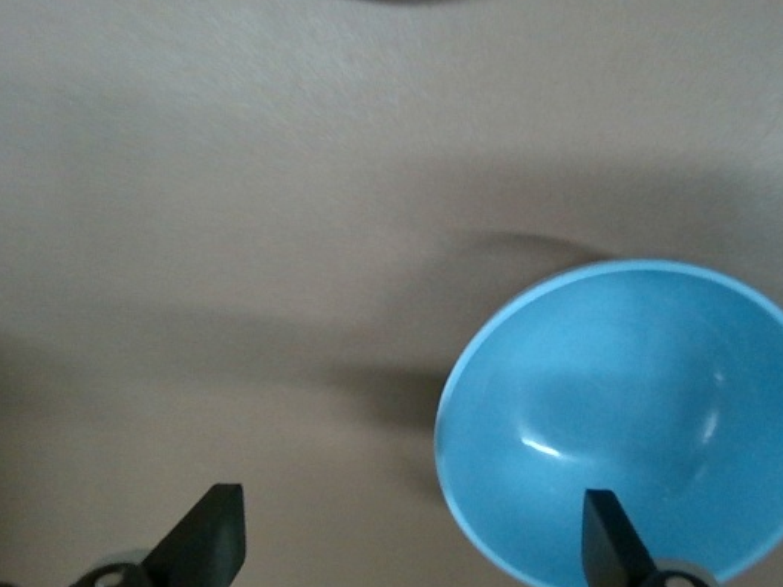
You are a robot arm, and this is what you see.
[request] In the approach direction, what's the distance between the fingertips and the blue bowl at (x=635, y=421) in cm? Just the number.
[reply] 9.0
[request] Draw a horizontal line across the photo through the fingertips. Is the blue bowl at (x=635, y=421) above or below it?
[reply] above
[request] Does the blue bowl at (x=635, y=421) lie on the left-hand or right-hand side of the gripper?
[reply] right
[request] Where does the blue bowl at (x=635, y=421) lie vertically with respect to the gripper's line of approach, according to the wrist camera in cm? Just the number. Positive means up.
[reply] 0.2
